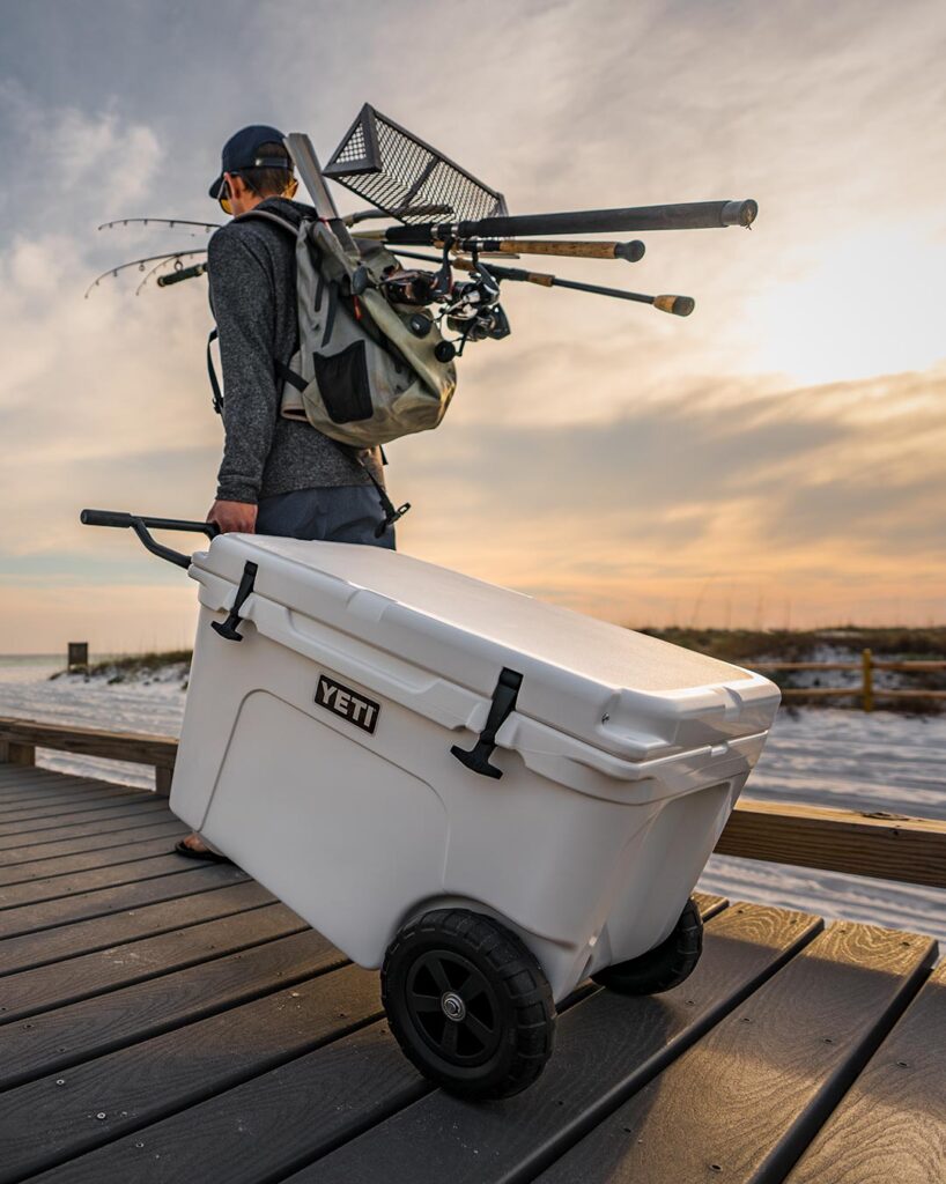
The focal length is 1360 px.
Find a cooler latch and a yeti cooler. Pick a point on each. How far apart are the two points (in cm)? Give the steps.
Cooler latch: pixel (492, 726), depth ≈ 160.8 cm
Yeti cooler: pixel (459, 785), depth ≈ 167.5 cm
Offset in the image plane ≈ 8.9 cm
Depth offset = 167.5 − 160.8 = 6.7 cm
Distance = √(offset in the image plane² + depth offset²) = √(8.9² + 6.7²) = 11.1 cm
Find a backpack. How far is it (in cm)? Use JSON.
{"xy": [356, 345], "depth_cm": 223.5}
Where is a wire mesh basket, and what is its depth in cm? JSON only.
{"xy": [407, 175], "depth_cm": 264.3}
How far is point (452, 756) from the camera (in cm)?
167.7
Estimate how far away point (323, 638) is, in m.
1.82
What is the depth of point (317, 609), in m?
1.81
